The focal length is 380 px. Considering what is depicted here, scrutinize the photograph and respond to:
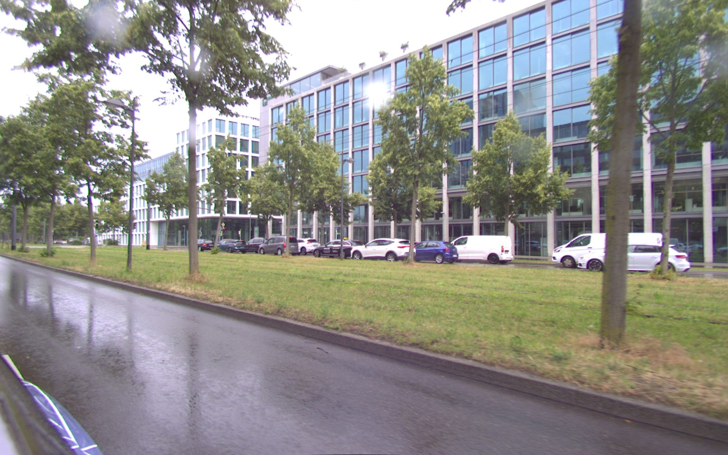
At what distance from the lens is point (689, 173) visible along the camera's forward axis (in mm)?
29861

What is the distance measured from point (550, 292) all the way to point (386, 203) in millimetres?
24979

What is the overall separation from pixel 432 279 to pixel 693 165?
98.5 ft

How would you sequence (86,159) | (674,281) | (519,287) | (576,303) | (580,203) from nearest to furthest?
(576,303) → (519,287) → (674,281) → (86,159) → (580,203)

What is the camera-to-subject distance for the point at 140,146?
16969 mm

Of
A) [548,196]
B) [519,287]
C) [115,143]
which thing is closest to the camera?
[519,287]

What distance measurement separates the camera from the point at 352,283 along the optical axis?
11.7 metres

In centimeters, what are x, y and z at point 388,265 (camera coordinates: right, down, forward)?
(167, 209, 2064)

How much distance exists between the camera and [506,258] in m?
24.4

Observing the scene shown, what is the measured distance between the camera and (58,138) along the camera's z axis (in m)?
15.7

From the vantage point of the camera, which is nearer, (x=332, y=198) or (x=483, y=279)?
(x=483, y=279)

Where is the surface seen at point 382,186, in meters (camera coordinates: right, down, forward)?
(2.02, -3.32, 32.54)

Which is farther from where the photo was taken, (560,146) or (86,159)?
(560,146)

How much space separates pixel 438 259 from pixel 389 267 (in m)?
5.47

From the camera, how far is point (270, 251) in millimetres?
35197

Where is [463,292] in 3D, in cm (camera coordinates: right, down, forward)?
(264, 163, 950)

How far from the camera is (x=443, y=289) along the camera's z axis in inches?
405

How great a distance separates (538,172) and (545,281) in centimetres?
1557

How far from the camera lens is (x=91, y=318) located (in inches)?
668

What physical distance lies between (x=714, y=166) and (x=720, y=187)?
2394 millimetres

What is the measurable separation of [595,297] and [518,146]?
65.5 ft

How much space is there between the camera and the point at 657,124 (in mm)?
12784

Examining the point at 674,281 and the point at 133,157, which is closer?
the point at 674,281
